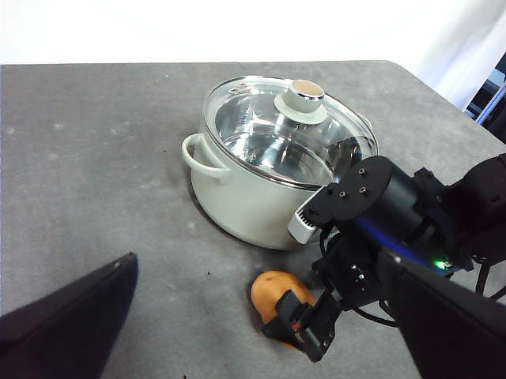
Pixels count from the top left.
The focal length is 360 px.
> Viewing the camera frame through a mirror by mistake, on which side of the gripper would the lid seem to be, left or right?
left
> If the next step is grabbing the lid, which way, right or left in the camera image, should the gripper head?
right
